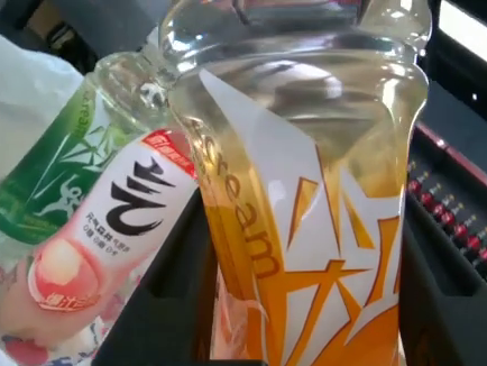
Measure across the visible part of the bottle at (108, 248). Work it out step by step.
Actual span ≈ 5.3 cm
Opposite edges: (72, 215), (131, 269)
Apparent span = √((131 − 72)² + (269 − 215)²) = 80 px
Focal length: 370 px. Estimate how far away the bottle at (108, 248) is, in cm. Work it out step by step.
Distance from the camera = focal length × actual span / apparent span = 370 × 5.3 / 80 = 24.5 cm
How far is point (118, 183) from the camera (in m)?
0.23
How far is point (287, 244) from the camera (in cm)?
8.0
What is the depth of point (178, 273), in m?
0.09
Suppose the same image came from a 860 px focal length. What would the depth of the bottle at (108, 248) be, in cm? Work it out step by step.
Distance from the camera = focal length × actual span / apparent span = 860 × 5.3 / 80 = 57.0 cm
